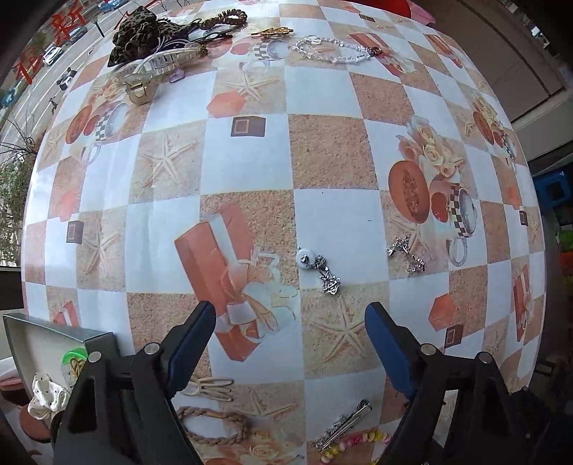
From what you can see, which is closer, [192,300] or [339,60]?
[192,300]

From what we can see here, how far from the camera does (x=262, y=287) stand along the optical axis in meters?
0.139

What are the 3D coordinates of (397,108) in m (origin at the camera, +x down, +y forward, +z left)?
(-0.132, 0.165, -0.105)

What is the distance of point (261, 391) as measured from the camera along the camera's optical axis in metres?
0.131

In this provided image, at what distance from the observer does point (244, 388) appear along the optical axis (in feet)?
0.428

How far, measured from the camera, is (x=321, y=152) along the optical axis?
0.500 feet

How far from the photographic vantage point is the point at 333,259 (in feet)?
0.475

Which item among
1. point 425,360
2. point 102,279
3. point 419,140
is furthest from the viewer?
point 419,140

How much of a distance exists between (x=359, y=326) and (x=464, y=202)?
15.5 cm

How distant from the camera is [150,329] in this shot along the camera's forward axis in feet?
0.422

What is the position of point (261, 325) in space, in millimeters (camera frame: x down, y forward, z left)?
(53, 137, 18)

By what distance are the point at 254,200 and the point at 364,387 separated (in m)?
0.161

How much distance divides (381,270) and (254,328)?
0.316 ft

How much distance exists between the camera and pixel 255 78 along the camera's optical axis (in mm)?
156

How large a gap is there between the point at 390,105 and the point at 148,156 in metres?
0.220

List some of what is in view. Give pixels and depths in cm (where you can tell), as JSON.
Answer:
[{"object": "white bead", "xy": [304, 259], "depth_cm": 14.1}, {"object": "grey box", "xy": [61, 334]}, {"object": "polka-dot scrunchie", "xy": [48, 395]}]

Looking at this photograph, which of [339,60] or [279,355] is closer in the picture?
[279,355]

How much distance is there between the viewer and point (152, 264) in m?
0.134
